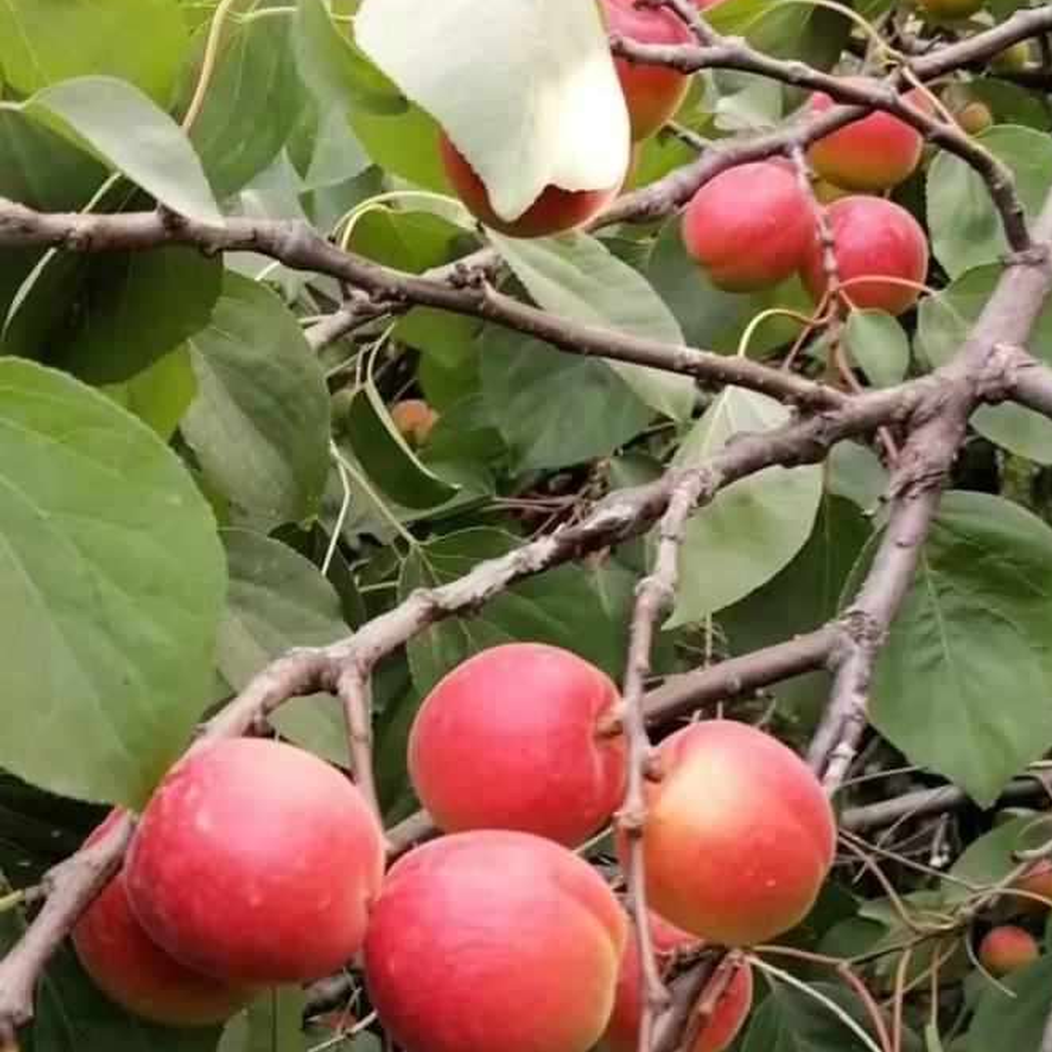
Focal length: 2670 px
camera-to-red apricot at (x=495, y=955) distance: 487 millimeters.
